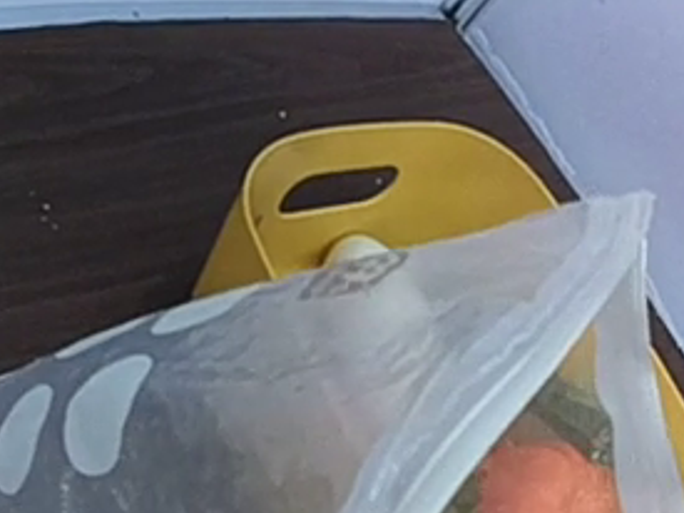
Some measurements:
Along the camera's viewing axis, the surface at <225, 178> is 0.520 metres out.
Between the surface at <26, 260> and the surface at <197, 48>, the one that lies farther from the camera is the surface at <197, 48>.
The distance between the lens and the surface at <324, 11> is 0.712 metres.
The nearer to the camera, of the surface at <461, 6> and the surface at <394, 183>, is the surface at <394, 183>.
